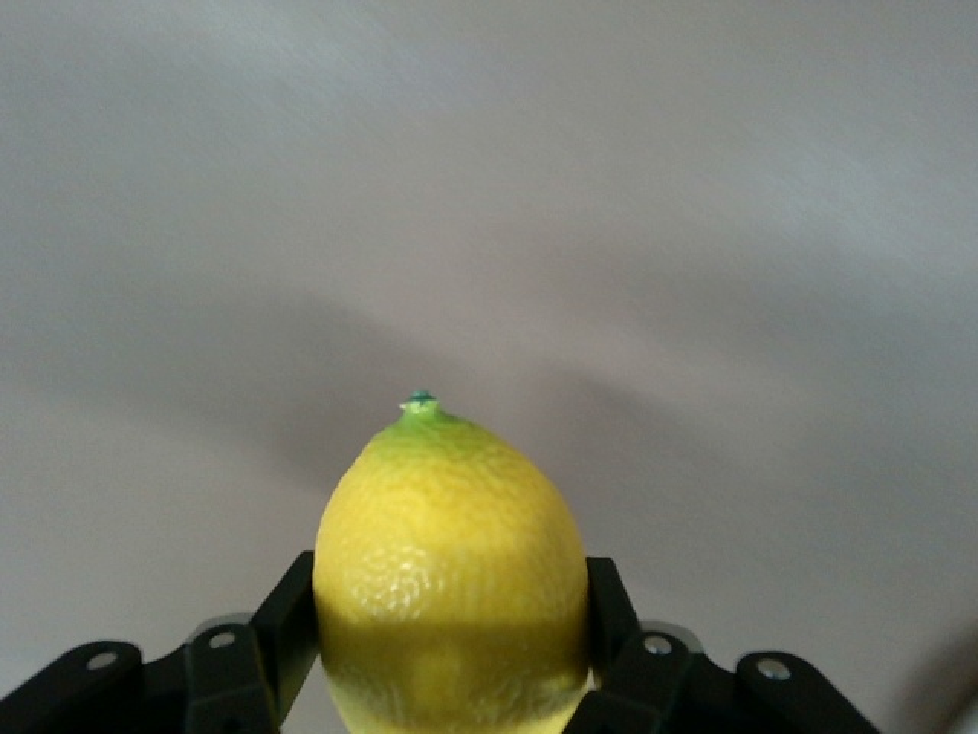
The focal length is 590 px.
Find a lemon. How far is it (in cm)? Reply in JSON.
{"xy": [450, 572], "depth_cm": 12.0}
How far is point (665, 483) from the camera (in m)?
0.253
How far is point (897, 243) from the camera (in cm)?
21.5
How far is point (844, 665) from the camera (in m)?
0.278
